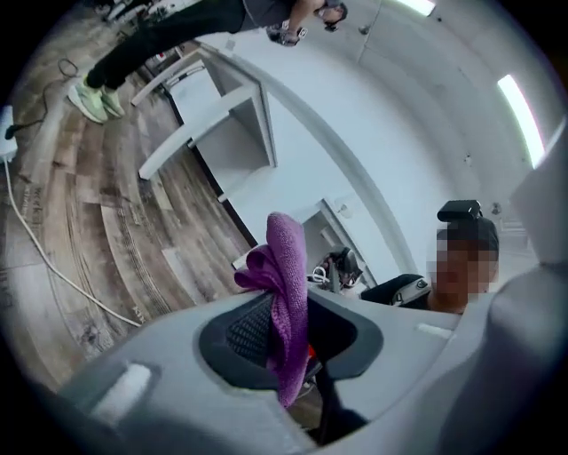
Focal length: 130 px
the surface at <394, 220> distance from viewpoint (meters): 1.2
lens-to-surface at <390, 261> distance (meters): 1.4
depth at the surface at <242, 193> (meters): 1.3
